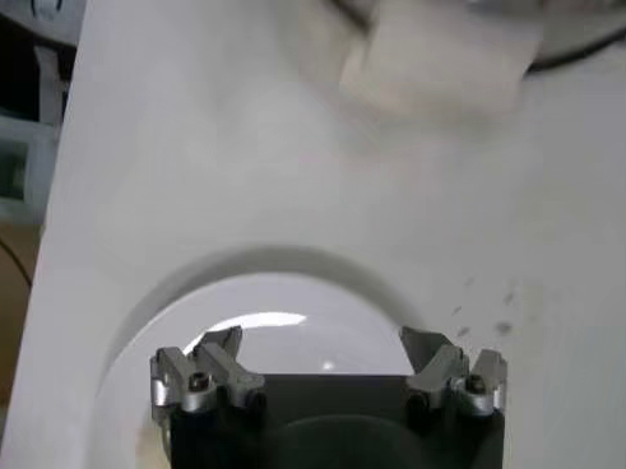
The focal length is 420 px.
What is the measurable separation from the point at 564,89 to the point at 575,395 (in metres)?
0.310

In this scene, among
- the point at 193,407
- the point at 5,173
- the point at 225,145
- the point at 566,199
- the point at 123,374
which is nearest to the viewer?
the point at 193,407

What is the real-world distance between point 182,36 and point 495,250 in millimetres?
365

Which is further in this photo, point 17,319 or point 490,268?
point 17,319

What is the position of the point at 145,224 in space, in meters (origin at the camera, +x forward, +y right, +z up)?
(0.385, -0.154, 0.009)

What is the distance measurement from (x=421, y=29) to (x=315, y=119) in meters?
0.200

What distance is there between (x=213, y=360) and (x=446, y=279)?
301 mm

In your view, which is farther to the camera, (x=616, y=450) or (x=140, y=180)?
(x=616, y=450)

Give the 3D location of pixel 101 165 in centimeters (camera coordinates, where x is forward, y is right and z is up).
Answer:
(38.2, -19.4, 6.4)

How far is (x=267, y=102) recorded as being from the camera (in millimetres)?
400

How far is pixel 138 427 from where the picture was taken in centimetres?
36.4

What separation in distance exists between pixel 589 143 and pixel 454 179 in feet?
0.490

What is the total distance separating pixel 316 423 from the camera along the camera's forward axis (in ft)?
0.454

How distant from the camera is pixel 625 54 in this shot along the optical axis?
1.450 feet

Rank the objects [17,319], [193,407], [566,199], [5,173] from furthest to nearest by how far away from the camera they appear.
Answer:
[17,319] → [5,173] → [566,199] → [193,407]

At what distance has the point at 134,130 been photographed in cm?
38.6

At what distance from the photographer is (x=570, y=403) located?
16.85 inches

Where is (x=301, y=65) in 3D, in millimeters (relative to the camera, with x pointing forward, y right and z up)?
(405, -11, 161)

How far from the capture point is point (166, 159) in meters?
0.389

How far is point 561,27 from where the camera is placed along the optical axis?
0.726 ft

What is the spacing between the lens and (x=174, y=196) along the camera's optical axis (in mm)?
388

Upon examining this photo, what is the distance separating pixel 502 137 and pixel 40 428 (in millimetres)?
514

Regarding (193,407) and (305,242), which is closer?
(193,407)
